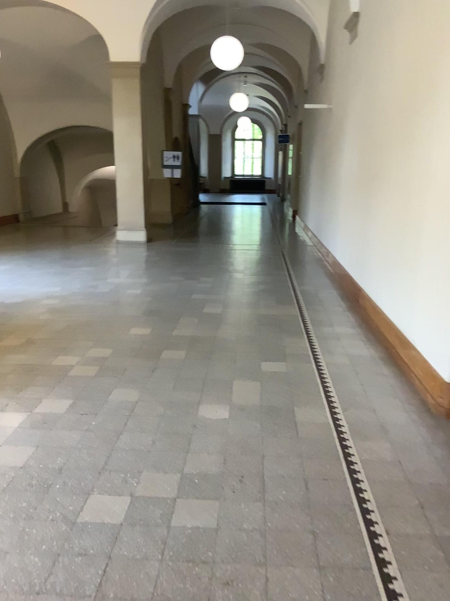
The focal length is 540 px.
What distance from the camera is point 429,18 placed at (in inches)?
159

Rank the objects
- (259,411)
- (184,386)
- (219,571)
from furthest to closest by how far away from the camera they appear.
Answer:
(184,386) → (259,411) → (219,571)

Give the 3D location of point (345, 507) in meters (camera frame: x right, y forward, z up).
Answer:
(0.53, 2.38, -0.91)

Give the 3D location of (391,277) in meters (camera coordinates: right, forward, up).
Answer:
(1.49, 4.83, 0.21)

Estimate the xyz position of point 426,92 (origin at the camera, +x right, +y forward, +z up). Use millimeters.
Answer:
(1527, 4061, 1572)

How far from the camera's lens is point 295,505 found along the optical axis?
7.86 feet

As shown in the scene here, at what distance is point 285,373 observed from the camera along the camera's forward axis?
3.94 meters

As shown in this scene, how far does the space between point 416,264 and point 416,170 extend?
2.53 feet

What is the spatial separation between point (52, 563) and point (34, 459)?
2.58ft

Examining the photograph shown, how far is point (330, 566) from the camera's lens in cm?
203

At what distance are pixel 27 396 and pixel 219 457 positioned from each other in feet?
4.66

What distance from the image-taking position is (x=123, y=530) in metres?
2.21

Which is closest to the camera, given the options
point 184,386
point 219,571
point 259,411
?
point 219,571

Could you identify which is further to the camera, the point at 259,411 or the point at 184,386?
the point at 184,386

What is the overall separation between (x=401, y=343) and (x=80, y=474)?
2.72 metres

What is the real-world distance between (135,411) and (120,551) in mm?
1224

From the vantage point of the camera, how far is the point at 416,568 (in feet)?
6.63

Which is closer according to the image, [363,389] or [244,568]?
[244,568]

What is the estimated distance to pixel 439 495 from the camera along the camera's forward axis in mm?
2484

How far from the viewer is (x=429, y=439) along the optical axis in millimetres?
3010

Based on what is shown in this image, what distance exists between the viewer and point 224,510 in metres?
2.35

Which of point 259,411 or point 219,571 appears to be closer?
point 219,571

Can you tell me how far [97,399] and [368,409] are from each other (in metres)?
1.71
